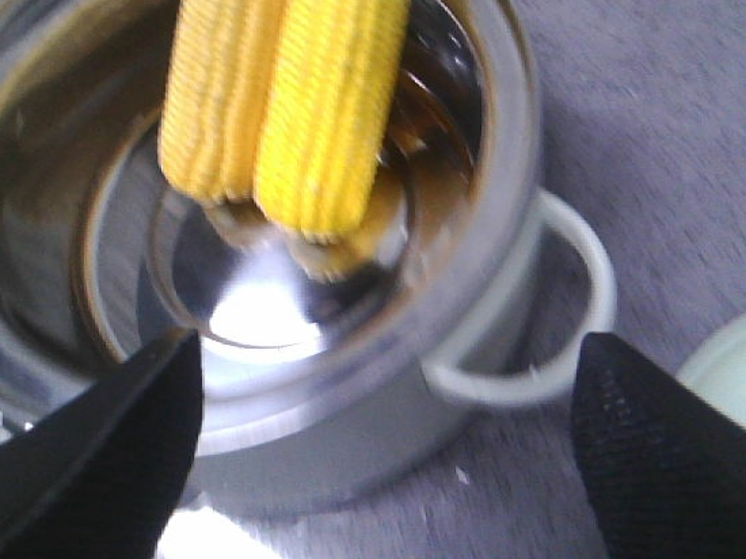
- measured fingertip distance to the pot at (353,352): 83 mm.
